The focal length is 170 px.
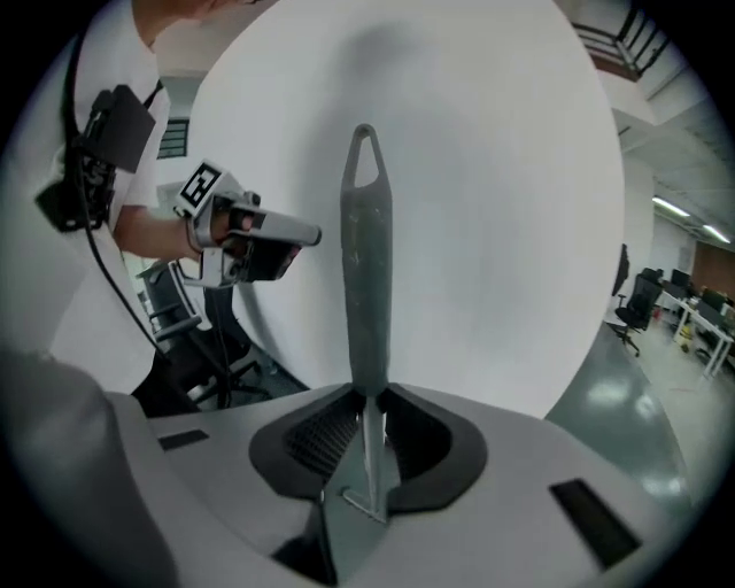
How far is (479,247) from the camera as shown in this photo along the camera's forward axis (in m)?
0.271

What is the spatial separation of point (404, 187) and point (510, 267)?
24.5 centimetres

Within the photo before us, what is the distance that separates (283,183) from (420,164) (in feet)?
1.524

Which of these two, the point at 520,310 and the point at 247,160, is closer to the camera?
the point at 520,310

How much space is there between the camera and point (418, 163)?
0.274 m

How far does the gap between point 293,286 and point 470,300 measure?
1.949 ft

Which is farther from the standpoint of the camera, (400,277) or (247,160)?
(247,160)

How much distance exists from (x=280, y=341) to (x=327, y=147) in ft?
3.062

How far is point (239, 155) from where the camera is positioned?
59.2cm

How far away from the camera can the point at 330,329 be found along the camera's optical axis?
1.941ft

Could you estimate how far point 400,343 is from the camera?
44.0 centimetres

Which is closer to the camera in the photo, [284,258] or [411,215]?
[284,258]

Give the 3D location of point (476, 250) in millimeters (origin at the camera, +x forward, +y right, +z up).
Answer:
(276, 188, 80)

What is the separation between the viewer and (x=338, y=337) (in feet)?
1.900

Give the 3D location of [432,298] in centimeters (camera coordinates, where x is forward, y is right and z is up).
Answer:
(35.3, 13.0, -0.5)

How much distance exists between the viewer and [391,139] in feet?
0.919

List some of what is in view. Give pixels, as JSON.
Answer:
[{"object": "broom", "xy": [368, 264]}]

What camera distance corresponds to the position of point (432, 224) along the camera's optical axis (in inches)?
11.94
